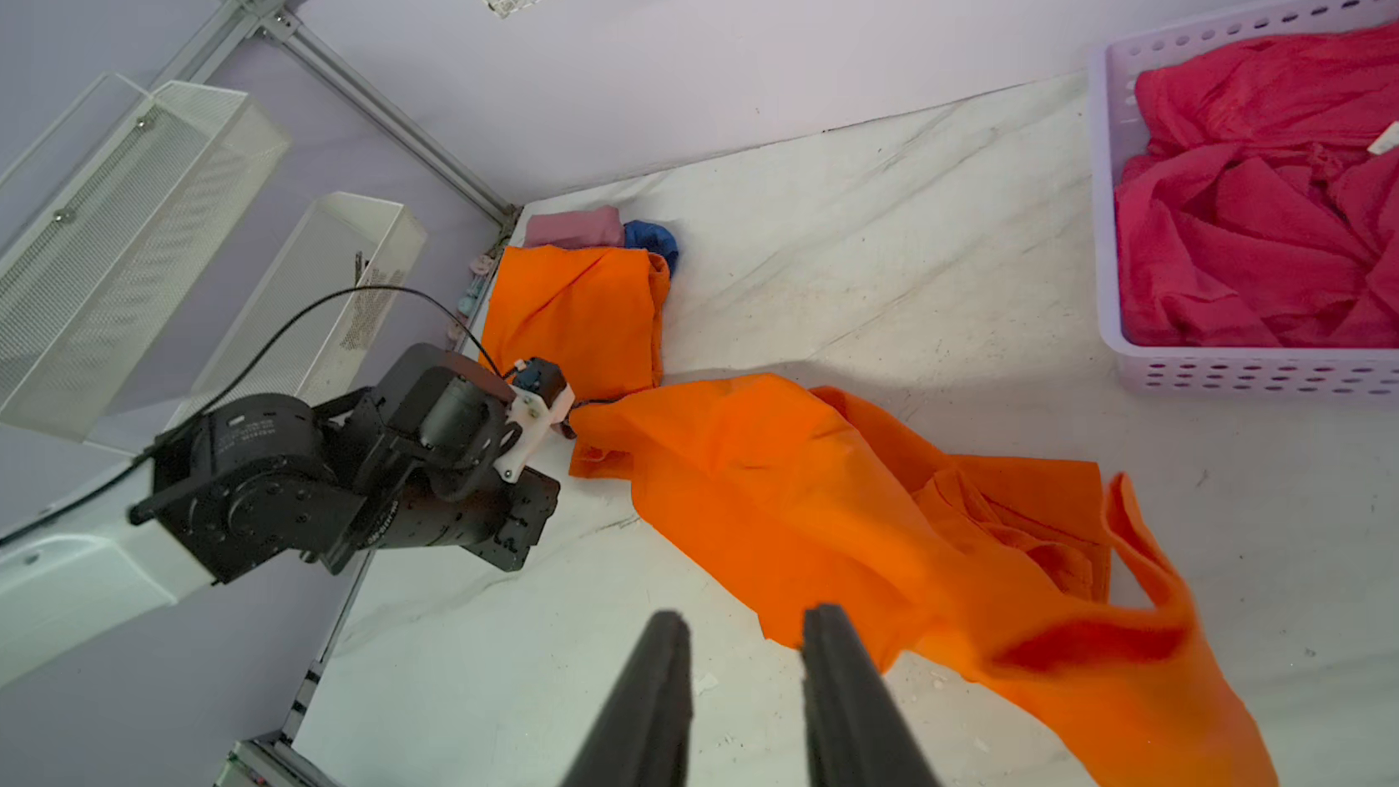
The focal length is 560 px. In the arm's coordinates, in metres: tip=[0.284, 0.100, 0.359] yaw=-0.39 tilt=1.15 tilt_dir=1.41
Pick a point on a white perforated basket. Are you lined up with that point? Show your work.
White perforated basket: at (1372, 383)
Spot straight below the gripper: (1005, 723)
Offset right in the image ≈ 0.231 m
Offset up in the image ≈ 0.140 m
Image right, in the arm's axes = (cos(yaw), sin(yaw)) = (cos(-0.39), sin(-0.39)) = (0.925, -0.380)
Image up, in the arm's axes = (-sin(yaw), cos(yaw)) = (0.380, 0.925)
Move = offset right · image right + offset up · image up = 0.231 · (0.925, -0.380) + 0.140 · (0.380, 0.925) = (0.267, 0.042) m
Target = tip + move = (0.284, 0.100) + (0.267, 0.042) = (0.551, 0.142) m
Length of the move = √(0.267² + 0.042²) = 0.270 m
Lined up (within 0.02 m)? 0.270 ≥ 0.02, so no
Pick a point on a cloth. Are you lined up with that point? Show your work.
Cloth: at (1295, 240)
Spot straight below the gripper: (1005, 723)
Offset right in the image ≈ 0.239 m
Offset up in the image ≈ 0.234 m
Image right, in the arm's axes = (cos(yaw), sin(yaw)) = (cos(-0.39), sin(-0.39)) = (0.925, -0.380)
Image up, in the arm's axes = (-sin(yaw), cos(yaw)) = (0.380, 0.925)
Move = offset right · image right + offset up · image up = 0.239 · (0.925, -0.380) + 0.234 · (0.380, 0.925) = (0.310, 0.126) m
Target = tip + move = (0.284, 0.100) + (0.310, 0.126) = (0.594, 0.226) m
Length of the move = √(0.310² + 0.126²) = 0.335 m
Lined up (within 0.02 m)? 0.335 ≥ 0.02, so no
